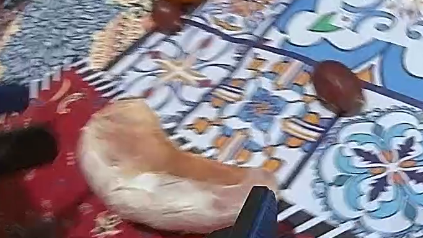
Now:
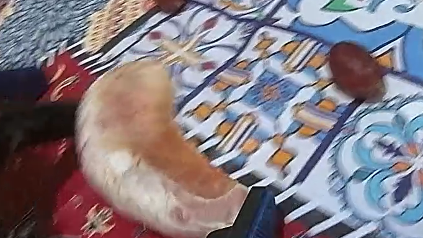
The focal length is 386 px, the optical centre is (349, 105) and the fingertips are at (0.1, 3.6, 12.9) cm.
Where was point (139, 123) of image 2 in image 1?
[142, 136]
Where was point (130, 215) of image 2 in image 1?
[137, 219]
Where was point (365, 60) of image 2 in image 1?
[347, 76]
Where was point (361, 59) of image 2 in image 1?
[344, 76]
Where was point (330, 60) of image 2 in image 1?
[315, 78]
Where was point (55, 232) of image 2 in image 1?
[67, 235]
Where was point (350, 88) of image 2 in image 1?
[333, 102]
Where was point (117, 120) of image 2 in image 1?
[121, 133]
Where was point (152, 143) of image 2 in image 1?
[155, 154]
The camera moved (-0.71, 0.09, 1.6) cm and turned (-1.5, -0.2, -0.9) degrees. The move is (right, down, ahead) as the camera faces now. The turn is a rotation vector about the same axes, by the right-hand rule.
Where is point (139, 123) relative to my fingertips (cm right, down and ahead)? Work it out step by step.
Same point in image 1: (142, 136)
Lens distortion: too large to triangulate
Depth by eye ≈ 13.6 cm
Right of the camera ≈ -8.3 cm
Down from the camera ≈ 0.7 cm
From the fingertips = (right, down, depth) − fingertips = (-8.3, 0.7, 13.6) − (0.1, 3.6, 12.9) = (-8.4, -2.9, 0.7) cm
If I closed now, would that point be between the fingertips? no
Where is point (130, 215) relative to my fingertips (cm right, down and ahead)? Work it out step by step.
Same point in image 1: (137, 219)
Lens distortion: too large to triangulate
Depth by eye ≈ 11.3 cm
Right of the camera ≈ -7.5 cm
Down from the camera ≈ 3.8 cm
From the fingertips = (right, down, depth) − fingertips = (-7.5, 3.8, 11.3) − (0.1, 3.6, 12.9) = (-7.6, 0.2, -1.6) cm
If I closed now, would that point be between the fingertips? no
